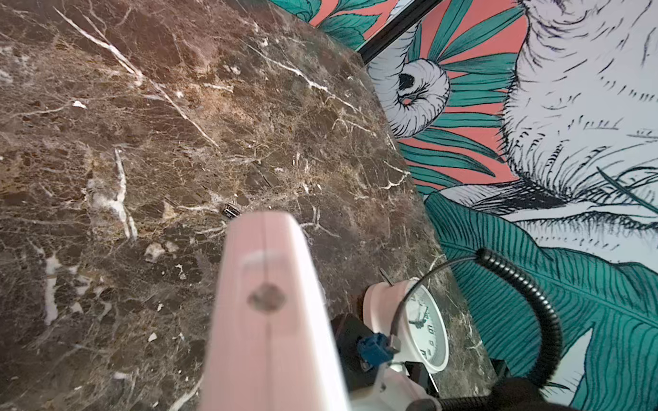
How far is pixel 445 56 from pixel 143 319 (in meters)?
0.79

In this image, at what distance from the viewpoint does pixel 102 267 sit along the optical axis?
0.637 feet

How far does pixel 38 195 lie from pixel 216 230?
136 millimetres

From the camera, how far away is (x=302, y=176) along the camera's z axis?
426 mm

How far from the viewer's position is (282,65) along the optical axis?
1.625 ft

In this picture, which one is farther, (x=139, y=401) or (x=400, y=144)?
(x=400, y=144)

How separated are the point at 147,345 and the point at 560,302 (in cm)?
73.9

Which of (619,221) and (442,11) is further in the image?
(442,11)

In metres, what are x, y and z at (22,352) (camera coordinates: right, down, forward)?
(-0.168, 0.076, 0.146)

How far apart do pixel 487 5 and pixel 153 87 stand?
0.71m

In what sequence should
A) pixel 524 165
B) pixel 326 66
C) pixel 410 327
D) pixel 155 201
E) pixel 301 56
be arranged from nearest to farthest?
pixel 155 201 → pixel 410 327 → pixel 301 56 → pixel 326 66 → pixel 524 165

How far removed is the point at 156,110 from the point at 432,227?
1.931 feet

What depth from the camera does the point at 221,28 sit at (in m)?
0.41

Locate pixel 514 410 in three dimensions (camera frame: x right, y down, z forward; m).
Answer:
(0.071, 0.076, 0.139)

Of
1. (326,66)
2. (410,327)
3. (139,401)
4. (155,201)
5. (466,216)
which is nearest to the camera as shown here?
(139,401)

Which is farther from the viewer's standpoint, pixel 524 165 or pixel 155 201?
pixel 524 165

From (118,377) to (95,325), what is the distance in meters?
0.03

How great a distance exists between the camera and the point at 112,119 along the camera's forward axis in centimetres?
24.0

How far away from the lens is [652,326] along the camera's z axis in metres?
0.63

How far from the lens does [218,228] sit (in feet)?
0.93

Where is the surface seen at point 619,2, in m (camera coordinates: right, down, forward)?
(0.465, -0.309, 0.639)

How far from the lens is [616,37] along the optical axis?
0.64 metres

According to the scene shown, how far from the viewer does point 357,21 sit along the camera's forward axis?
76.6 centimetres
